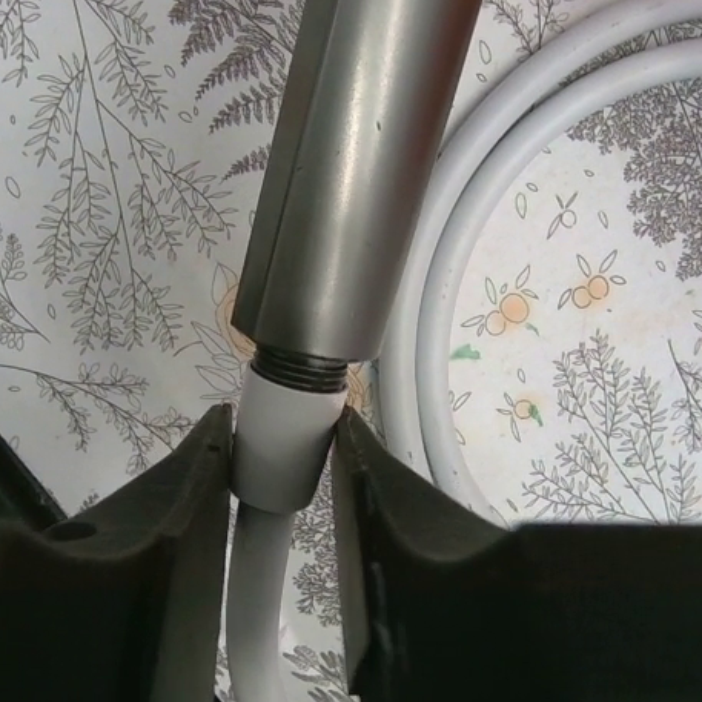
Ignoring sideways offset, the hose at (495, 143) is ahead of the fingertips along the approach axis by 11.9 cm.
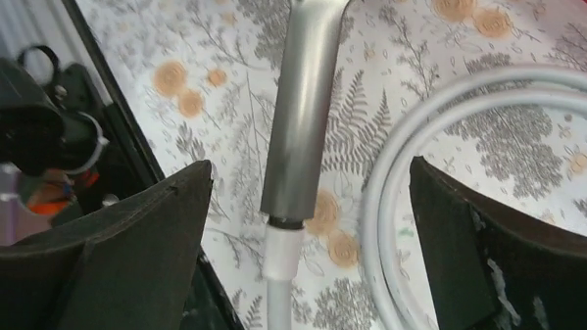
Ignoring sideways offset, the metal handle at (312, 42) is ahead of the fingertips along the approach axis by 8.8 cm.
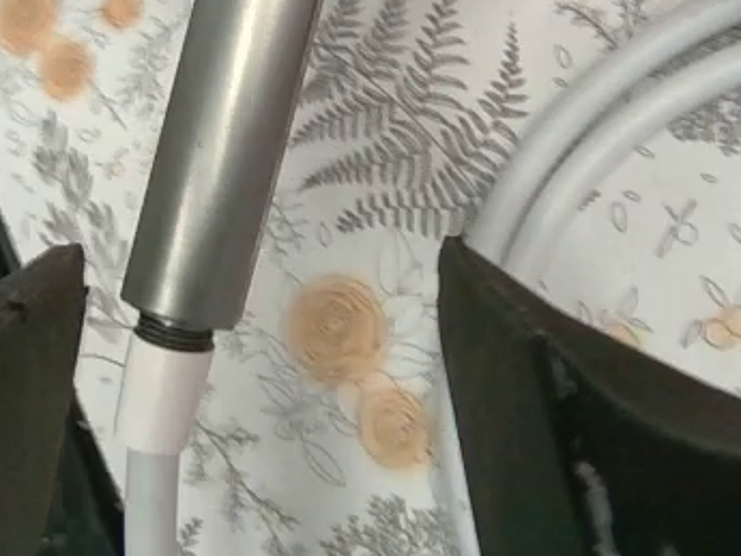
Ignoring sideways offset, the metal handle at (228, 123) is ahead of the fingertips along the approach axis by 5.7 cm.
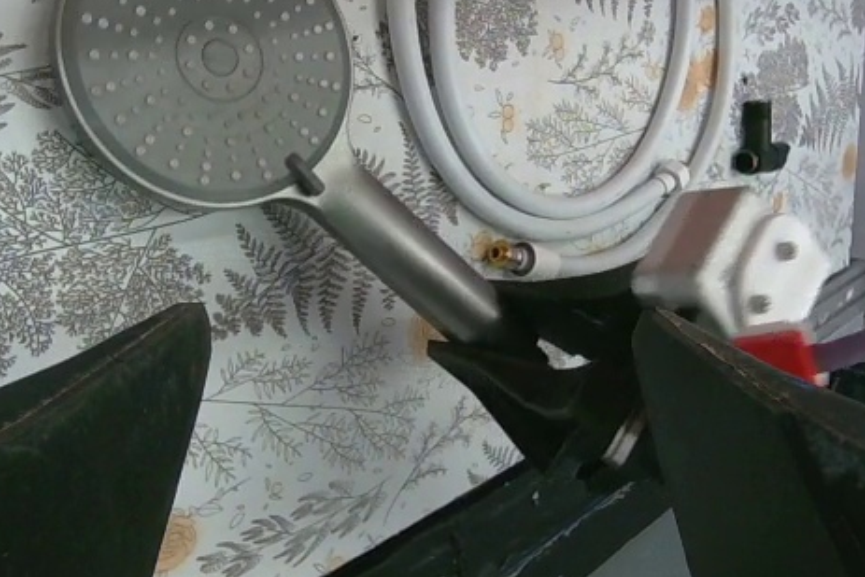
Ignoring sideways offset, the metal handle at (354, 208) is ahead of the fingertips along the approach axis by 12.2 cm.
